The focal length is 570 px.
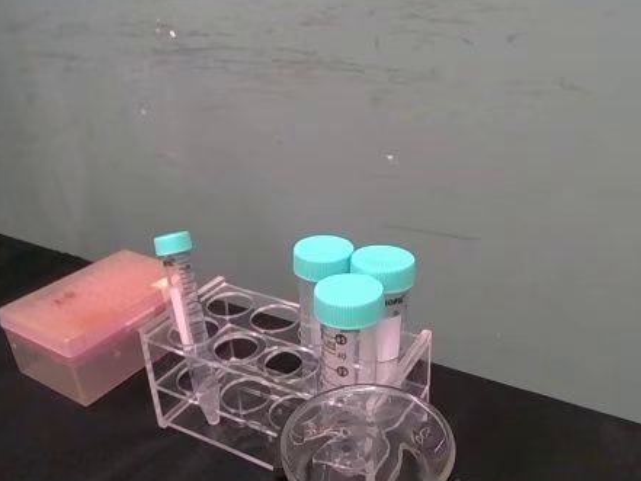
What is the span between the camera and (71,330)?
0.37 meters

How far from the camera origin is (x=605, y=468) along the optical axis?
0.32 metres

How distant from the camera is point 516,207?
62.6 centimetres

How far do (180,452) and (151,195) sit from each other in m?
0.65

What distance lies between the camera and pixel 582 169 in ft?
1.89

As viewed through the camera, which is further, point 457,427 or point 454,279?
point 454,279

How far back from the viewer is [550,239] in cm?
62.1

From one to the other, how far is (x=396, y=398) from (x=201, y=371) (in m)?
0.21

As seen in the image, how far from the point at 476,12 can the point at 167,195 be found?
21.48 inches

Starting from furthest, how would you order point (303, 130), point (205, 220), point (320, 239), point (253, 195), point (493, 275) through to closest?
point (205, 220), point (253, 195), point (303, 130), point (493, 275), point (320, 239)

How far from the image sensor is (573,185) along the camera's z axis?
0.59 m

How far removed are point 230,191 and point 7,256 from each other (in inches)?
12.61

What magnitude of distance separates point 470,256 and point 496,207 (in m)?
0.07

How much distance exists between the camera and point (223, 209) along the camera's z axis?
0.86 meters

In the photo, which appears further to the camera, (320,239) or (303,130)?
(303,130)

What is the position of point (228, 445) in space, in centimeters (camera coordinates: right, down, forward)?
(-5.6, 12.5, 34.8)

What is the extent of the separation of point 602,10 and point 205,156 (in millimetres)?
535

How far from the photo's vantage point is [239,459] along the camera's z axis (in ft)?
1.11

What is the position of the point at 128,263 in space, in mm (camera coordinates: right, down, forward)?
(-155, 19, 461)

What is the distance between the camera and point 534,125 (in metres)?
0.58

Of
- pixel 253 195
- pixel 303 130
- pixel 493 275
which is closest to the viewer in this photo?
pixel 493 275

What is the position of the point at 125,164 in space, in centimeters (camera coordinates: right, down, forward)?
(-31.8, -12.4, 93.1)

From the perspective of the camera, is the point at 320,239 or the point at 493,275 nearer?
the point at 320,239
